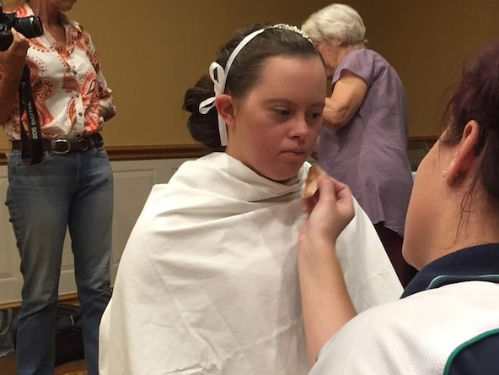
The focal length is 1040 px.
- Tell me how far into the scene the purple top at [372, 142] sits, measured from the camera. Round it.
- 2.8 m.
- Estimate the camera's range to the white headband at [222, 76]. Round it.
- 1.8 m.
